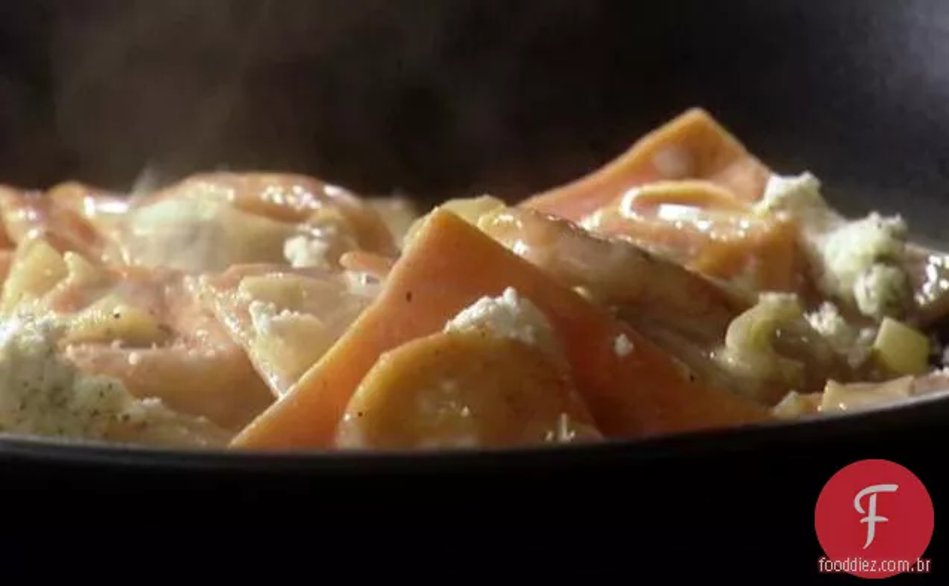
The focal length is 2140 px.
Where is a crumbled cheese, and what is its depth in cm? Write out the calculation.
Location: (845, 248)
Edges: (770, 178), (906, 304)
Span in the image = √((906 − 770)² + (304 − 178)²) = 185 px
Real span ≈ 3.6 cm
Depth = focal length × real span ÷ span in the image = 2140 × 3.6 ÷ 185 = 41.6 cm
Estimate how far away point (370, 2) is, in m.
0.494
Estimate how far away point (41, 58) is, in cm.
49.4
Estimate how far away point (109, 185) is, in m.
0.498
